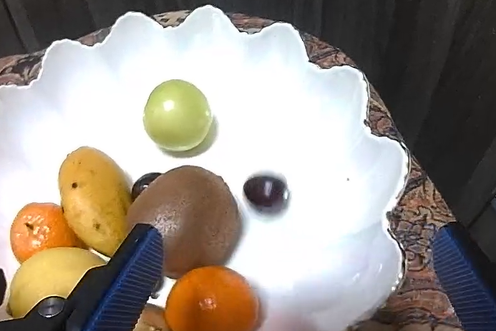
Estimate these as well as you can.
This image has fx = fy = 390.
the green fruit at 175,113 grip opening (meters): 0.05
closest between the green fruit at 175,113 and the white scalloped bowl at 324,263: white scalloped bowl
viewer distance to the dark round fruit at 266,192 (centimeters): 22
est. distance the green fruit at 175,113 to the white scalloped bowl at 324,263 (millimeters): 130
